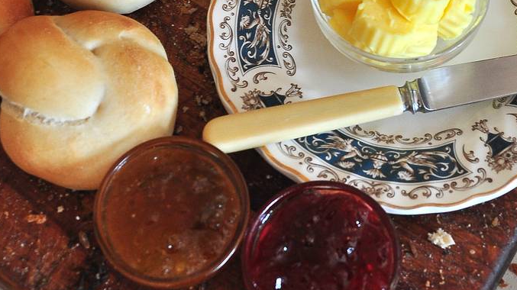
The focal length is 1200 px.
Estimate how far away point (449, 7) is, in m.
0.515
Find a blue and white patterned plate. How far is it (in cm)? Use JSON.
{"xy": [310, 66], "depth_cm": 54.5}
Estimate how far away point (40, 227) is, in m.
0.505
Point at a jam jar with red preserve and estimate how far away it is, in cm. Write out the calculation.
Pixel: (321, 259)
Opposite edges: (242, 248), (398, 269)
Apparent span = √((398 − 242)² + (269 − 248)²) = 157 px
Real span ≈ 6.3 cm
Distance = focal length × real span / apparent span = 1200 × 6.3 / 157 = 48.2 cm
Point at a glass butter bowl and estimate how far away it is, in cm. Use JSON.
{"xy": [442, 46], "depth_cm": 52.6}
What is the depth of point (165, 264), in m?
0.471
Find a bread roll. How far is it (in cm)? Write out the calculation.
Pixel: (80, 93)
Opposite edges: (0, 120), (168, 64)
Apparent span = √((168 − 0)² + (120 − 64)²) = 177 px
Real span ≈ 7.4 cm
Distance = focal length × real span / apparent span = 1200 × 7.4 / 177 = 50.2 cm
